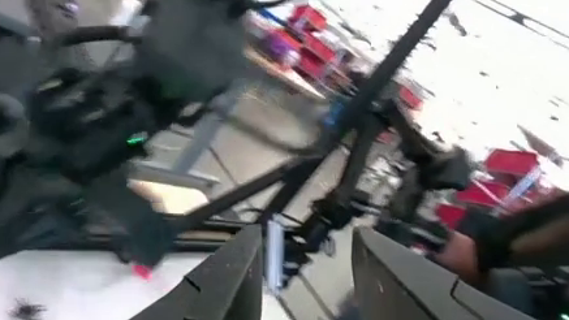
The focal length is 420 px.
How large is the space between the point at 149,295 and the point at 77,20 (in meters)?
0.731

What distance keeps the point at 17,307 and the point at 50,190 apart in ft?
0.901

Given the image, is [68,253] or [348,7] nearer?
[68,253]

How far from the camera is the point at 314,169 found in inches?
29.55

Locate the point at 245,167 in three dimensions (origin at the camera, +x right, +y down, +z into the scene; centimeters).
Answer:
(-30.9, 5.8, 329.2)

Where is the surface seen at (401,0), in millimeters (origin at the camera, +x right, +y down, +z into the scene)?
(1039, -1418, 3818)

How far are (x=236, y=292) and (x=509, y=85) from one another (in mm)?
3997

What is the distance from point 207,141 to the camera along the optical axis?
8.754 ft

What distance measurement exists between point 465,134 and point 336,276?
201.3 cm

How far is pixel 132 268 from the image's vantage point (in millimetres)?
588

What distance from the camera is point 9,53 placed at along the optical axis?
9.14 inches

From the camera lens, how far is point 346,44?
3.838 m

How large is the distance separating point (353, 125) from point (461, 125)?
11.209ft

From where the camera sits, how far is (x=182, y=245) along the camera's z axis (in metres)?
0.694

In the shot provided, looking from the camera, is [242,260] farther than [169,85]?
No

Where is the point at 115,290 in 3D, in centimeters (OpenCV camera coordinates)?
(-22.0, 17.0, 53.5)

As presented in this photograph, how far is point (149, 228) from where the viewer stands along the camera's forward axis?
239 mm

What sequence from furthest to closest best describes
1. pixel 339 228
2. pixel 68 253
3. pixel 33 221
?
pixel 339 228, pixel 68 253, pixel 33 221

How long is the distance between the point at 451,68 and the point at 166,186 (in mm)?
3563

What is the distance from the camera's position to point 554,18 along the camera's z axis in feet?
10.745

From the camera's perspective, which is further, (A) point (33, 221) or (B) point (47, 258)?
(B) point (47, 258)

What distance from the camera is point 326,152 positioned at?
73.9 cm

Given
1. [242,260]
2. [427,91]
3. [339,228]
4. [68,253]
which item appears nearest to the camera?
[242,260]
